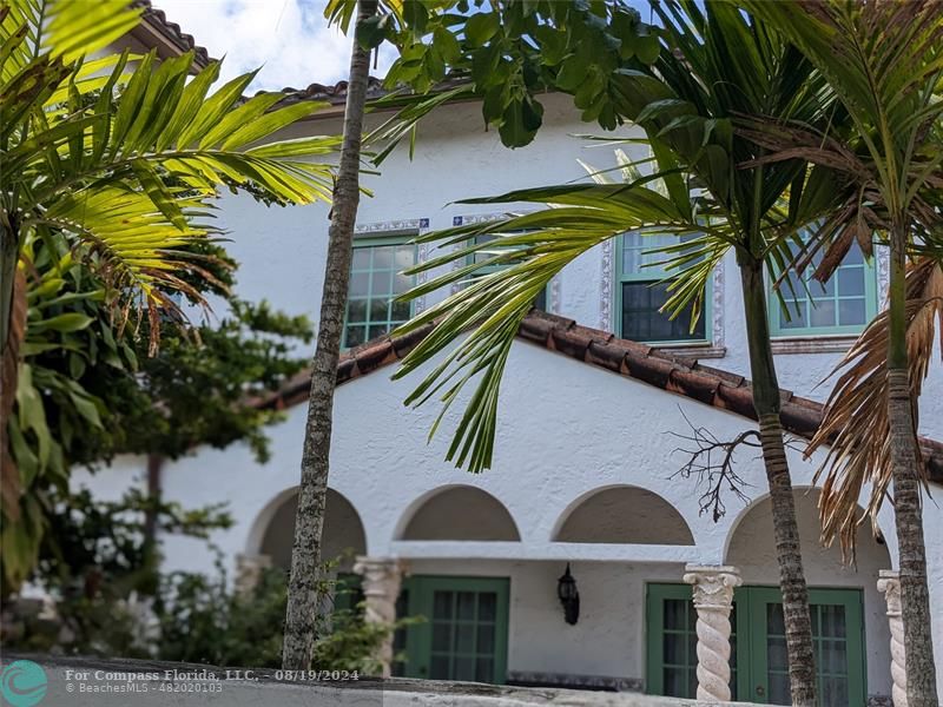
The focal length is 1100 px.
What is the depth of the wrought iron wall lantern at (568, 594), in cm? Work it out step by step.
Opposite edges: (563, 572), (576, 624)
Actual size ≈ 32.1 cm
Apparent size = sqrt((576 - 563)^2 + (624 - 572)^2) = 54 px
Distance from the camera = focal length * actual size / apparent size = 1100 * 32.1 / 54 = 653.9 cm
